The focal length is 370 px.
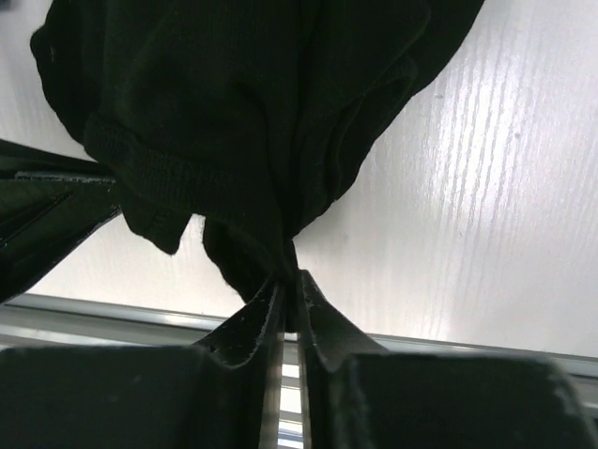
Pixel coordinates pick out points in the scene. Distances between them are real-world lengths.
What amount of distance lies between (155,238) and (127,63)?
0.225ft

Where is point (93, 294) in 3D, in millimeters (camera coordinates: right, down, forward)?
(-140, 48, 249)

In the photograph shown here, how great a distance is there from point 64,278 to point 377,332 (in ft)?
0.693

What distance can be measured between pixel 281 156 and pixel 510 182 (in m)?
0.109

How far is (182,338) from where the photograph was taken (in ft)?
0.805

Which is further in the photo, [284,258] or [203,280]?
[203,280]

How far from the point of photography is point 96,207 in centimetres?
17.1

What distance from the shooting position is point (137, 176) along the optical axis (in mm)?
122

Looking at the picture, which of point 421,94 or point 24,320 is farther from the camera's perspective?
point 24,320

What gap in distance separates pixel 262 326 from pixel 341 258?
0.116 m

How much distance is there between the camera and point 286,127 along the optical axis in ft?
0.454

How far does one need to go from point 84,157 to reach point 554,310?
0.270 meters

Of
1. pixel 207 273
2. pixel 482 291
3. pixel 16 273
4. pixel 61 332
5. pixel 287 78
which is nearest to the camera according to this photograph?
pixel 287 78

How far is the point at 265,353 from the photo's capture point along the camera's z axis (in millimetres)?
71

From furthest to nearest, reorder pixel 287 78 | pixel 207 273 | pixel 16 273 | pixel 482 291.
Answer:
pixel 207 273, pixel 482 291, pixel 16 273, pixel 287 78

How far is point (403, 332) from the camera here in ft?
0.688

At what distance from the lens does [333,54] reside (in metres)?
0.139

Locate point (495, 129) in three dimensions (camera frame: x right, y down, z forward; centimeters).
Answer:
(8.8, -4.3, 16.4)

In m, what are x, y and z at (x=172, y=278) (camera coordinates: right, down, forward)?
(-0.079, 0.034, 0.230)

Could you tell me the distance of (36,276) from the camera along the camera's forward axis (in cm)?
16.1

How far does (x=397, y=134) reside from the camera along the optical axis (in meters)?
0.173

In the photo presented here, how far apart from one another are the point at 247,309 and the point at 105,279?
0.181m

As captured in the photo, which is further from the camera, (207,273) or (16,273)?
(207,273)
